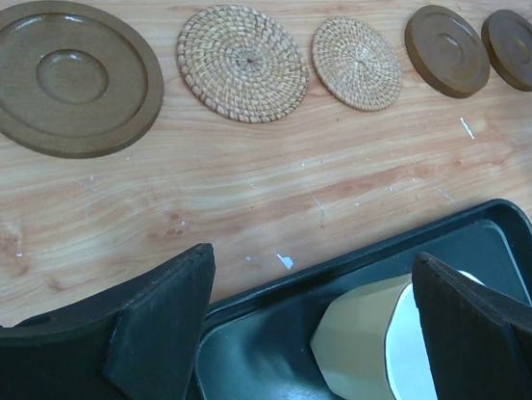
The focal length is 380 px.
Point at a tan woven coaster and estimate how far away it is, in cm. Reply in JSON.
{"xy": [240, 63], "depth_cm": 30.0}
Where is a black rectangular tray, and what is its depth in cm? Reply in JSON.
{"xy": [257, 386], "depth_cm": 24.5}
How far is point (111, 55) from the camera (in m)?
0.256
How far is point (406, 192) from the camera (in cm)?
34.1
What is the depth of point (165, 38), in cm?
28.5
